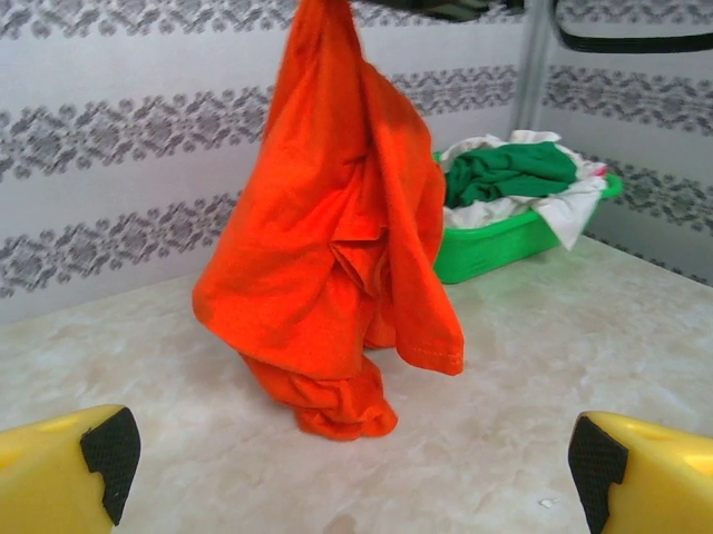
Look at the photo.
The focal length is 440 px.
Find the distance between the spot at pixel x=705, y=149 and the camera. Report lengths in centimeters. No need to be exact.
Roughly 60 cm from the viewpoint.
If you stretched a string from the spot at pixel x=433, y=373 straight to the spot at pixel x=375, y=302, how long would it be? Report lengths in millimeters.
I get 144 mm.
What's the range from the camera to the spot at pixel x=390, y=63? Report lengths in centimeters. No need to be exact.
Maybe 65 cm.
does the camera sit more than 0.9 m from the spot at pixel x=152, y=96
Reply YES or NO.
NO
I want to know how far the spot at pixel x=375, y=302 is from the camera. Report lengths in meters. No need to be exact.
It's about 0.35 m away.
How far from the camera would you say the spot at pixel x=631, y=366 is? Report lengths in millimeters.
Close to 452 mm.
